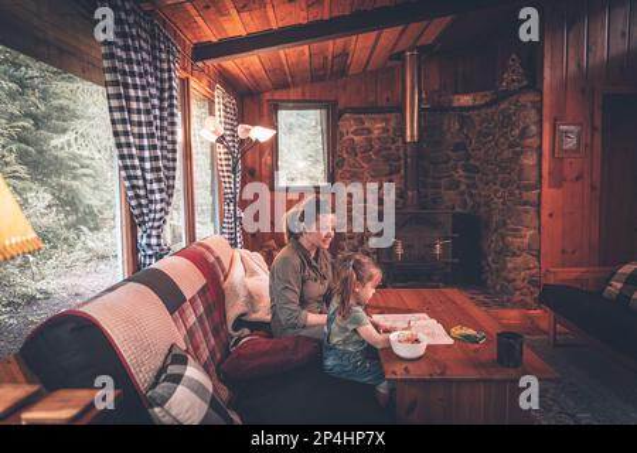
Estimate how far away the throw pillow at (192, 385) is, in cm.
123.2
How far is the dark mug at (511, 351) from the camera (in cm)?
161.1
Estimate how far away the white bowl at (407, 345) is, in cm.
168.9
